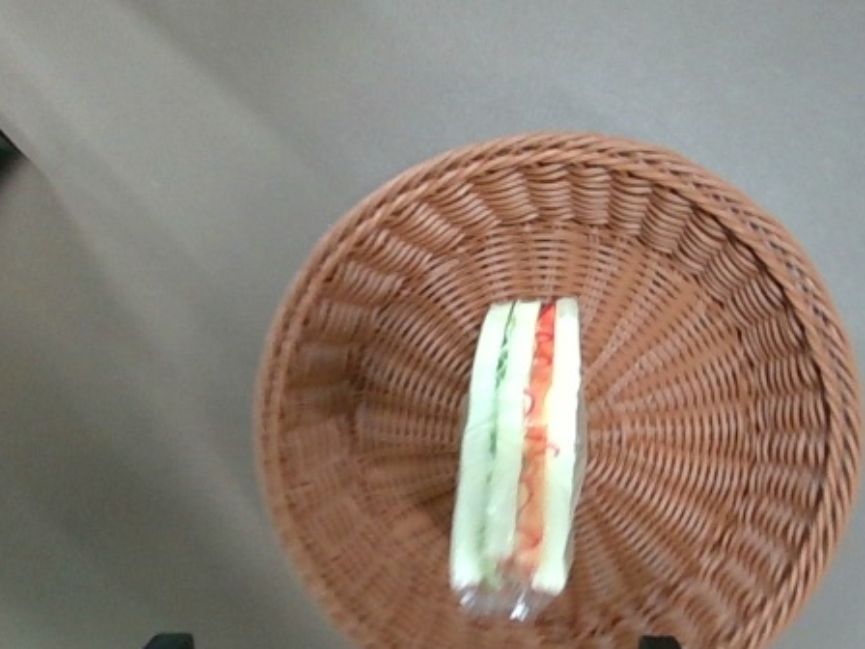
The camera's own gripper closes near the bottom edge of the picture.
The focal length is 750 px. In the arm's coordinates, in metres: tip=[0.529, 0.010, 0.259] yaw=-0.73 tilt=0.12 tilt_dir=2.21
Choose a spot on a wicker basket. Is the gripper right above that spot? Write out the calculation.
Wicker basket: pixel (734, 435)
Where the gripper would land: (489, 478)
Error right in the image ≈ 0.120 m
Error up in the image ≈ 0.003 m
Image right, in the arm's axes = (cos(yaw), sin(yaw)) = (cos(-0.73), sin(-0.73)) = (0.745, -0.667)
Image up, in the arm's axes = (-sin(yaw), cos(yaw)) = (0.667, 0.745)
Move = error right × image right + error up × image up = 0.120 × (0.745, -0.667) + 0.003 × (0.667, 0.745) = (0.091, -0.078) m
New position = tip + move = (0.529, 0.010) + (0.091, -0.078) = (0.620, -0.068) m
Distance to move = √(0.091² + (-0.078)²) = 0.120 m
Lined up (within 0.02 m)? 0.120 ≥ 0.02, so no
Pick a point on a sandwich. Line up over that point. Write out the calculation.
Sandwich: pixel (518, 458)
Where the gripper would land: (489, 478)
Error right in the image ≈ 0.011 m
Error up in the image ≈ 0.007 m
Image right, in the arm's axes = (cos(yaw), sin(yaw)) = (cos(-0.73), sin(-0.73)) = (0.745, -0.667)
Image up, in the arm's axes = (-sin(yaw), cos(yaw)) = (0.667, 0.745)
Move = error right × image right + error up × image up = 0.011 × (0.745, -0.667) + 0.007 × (0.667, 0.745) = (0.013, -0.002) m
New position = tip + move = (0.529, 0.010) + (0.013, -0.002) = (0.542, 0.008) m
Distance to move = √(0.013² + (-0.002)²) = 0.013 m
Lined up before moving (within 0.02 m)? 0.013 < 0.02, so yes
